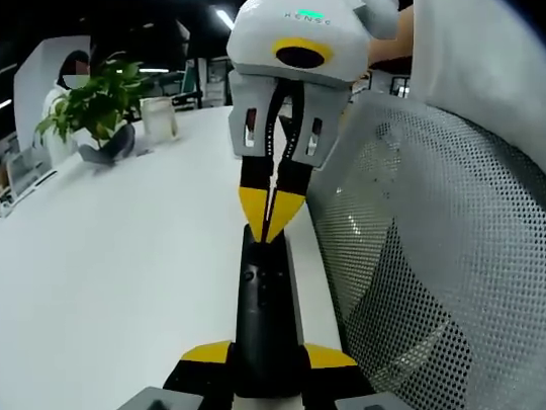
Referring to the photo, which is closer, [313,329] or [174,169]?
[313,329]

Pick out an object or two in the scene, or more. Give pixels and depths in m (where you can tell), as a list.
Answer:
- remote control (265, 321): 0.115 m
- white table (98, 311): 0.121 m
- potted plant (98, 103)

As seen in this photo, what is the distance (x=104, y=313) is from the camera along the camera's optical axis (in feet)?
0.397

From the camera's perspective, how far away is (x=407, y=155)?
17.2 centimetres

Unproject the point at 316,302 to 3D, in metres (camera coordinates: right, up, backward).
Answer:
(0.034, -0.072, -0.147)

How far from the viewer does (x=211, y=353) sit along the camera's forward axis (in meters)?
0.079

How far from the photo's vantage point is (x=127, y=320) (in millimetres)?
121

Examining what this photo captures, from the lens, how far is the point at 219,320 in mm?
131

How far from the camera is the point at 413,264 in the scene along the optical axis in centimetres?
14.4

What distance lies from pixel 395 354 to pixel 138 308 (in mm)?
211

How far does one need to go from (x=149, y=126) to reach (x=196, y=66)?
4.321 ft

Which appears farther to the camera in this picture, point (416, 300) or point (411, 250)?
point (411, 250)

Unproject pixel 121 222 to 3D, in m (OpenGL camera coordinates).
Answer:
(-0.198, -0.014, -0.231)

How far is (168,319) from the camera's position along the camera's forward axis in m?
0.127

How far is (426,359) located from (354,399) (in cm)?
10.6

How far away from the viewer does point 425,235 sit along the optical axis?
0.464 ft

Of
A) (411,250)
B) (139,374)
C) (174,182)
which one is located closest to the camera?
(139,374)

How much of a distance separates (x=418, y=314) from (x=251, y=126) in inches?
7.38
